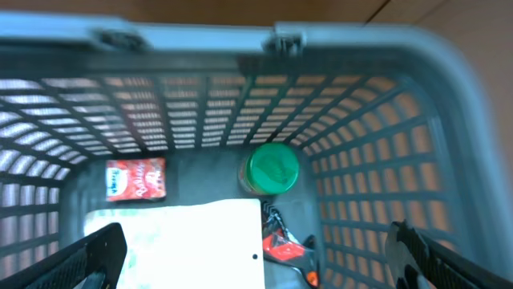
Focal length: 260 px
### Which way, and how far, should the hand shift sideways to be centered on the green-lidded jar at pixel 269,168 in inches?
0.7 inches right

### Is the gripper going to be short of the green-lidded jar at pixel 269,168 even after moving 5 inches in the direction it points?
Options: No | Yes
Yes

